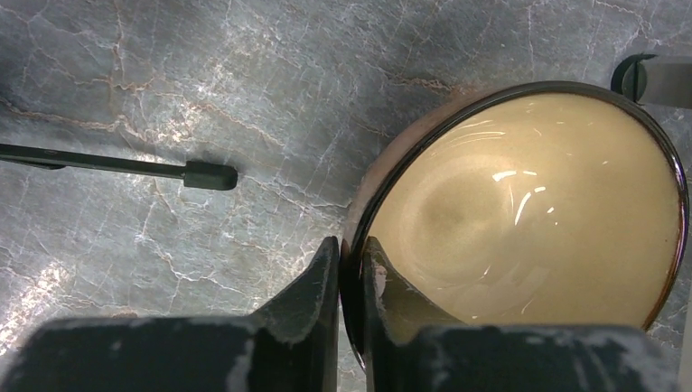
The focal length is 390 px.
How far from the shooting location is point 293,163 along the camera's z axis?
0.589ft

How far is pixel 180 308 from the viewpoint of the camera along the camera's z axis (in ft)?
0.652

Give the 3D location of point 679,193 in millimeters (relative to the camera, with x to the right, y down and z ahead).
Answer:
(119, -1, 134)

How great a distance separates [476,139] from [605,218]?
59 mm

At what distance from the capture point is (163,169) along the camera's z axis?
0.161 meters

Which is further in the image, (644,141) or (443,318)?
(644,141)

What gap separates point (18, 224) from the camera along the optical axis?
0.579 ft

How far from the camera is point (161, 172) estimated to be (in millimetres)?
160

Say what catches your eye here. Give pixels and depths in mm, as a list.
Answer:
- brown bowl [519, 206]: 168 mm

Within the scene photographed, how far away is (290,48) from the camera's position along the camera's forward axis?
164mm

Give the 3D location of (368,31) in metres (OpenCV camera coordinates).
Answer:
(0.009, -0.070, 0.165)

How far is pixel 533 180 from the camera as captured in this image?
0.161m

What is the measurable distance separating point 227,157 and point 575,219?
0.151 m

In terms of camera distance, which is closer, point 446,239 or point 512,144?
point 512,144

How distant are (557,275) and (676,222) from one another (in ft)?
0.154

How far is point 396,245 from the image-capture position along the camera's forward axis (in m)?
0.173

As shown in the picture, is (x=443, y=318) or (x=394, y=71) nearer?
(x=443, y=318)
